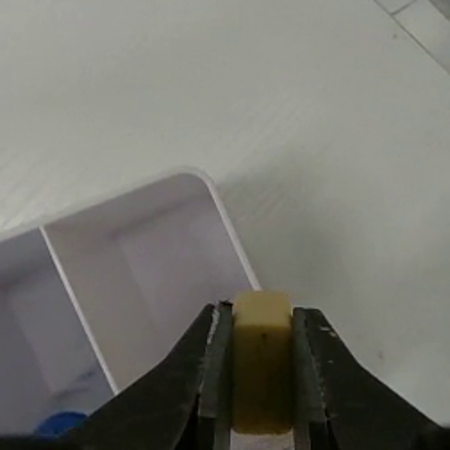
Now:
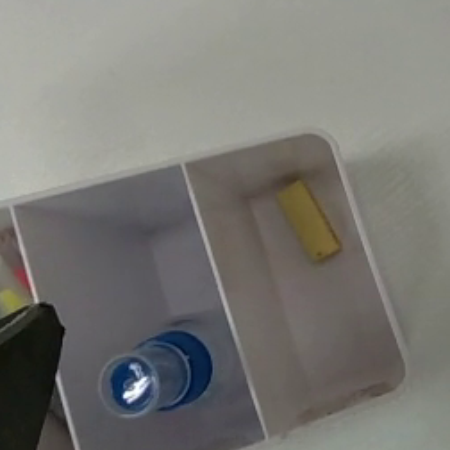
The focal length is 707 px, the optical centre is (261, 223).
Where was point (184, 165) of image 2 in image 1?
[43, 227]
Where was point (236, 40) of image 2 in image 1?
[79, 58]
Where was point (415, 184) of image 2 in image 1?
[291, 201]
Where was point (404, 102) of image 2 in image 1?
[271, 114]
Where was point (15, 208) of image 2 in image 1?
out of view
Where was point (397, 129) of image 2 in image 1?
[266, 144]
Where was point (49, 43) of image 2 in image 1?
out of view
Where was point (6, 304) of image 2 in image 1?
out of view
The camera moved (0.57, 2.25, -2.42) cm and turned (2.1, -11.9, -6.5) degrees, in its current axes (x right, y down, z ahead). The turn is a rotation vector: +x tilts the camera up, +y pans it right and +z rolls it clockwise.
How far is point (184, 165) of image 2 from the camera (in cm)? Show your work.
In image 1: (43, 227)
Lens distortion: small
Corrected for the turn = (43, 227) rotated by (-2.1, 11.9, 6.5) degrees = (195, 237)
Disparity in y = 237 − 165 = 72 px
Pixels from centre = 237 − 223 = 14 px
Depth = (focal length × move down − pixels from centre × move ahead) / disparity = (707 × 2.25 − 14 × (-2.42)) / 72 = (1590.75 − (-33.88)) / 72 = 1624.63 / 72 = 22.6 cm
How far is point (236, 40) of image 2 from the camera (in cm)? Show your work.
In image 1: (79, 58)
Lens distortion: small
Corrected for the turn = (79, 58) rotated by (-2.1, 11.9, 6.5) degrees = (248, 79)
Disparity in y = 79 − 40 = 39 px
Pixels from centre = 79 − 223 = -144 px
Depth = (focal length × move down − pixels from centre × move ahead) / disparity = (707 × 2.25 − (-144) × (-2.42)) / 39 = (1590.75 − 348.48) / 39 = 1242.27 / 39 = 31.9 cm
